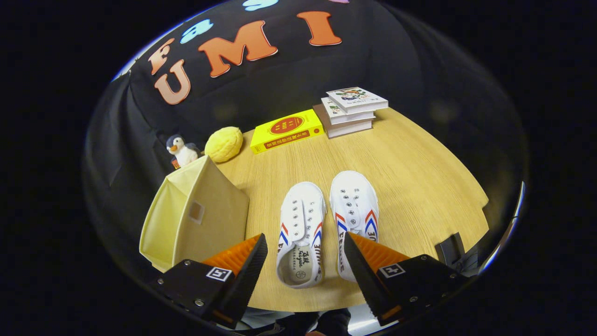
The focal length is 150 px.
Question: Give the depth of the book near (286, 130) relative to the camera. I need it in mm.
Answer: 507 millimeters

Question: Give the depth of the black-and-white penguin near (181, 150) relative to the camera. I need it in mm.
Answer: 533 millimeters

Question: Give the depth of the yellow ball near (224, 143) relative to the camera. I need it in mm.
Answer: 494 millimeters

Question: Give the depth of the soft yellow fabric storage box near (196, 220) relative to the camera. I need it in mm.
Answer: 181 millimeters

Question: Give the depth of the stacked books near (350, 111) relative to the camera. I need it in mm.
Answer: 412 millimeters

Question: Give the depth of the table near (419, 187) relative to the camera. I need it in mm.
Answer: 258 millimeters

